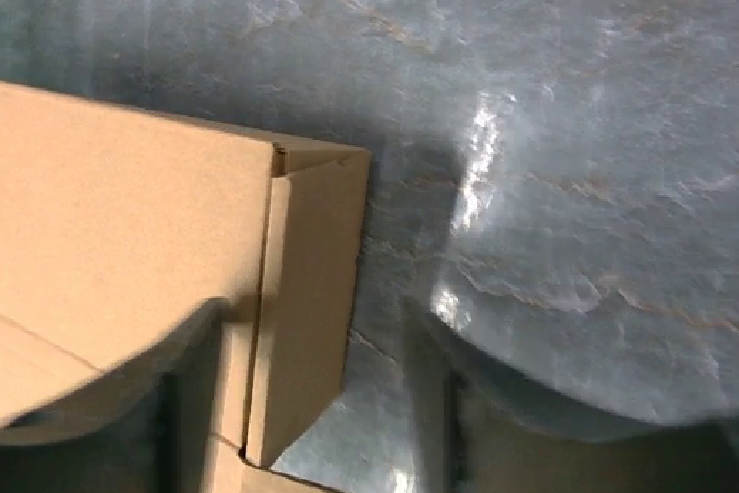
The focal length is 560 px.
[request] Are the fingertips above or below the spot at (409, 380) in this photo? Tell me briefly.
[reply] The fingertips appear above the spot at (409, 380) in the photo.
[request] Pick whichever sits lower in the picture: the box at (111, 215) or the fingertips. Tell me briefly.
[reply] In the picture, the fingertips appear lower than the box at (111, 215).
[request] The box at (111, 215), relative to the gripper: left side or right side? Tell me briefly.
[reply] Left!
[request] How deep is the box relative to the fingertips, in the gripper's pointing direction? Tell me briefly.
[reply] Approximately 0.033m.
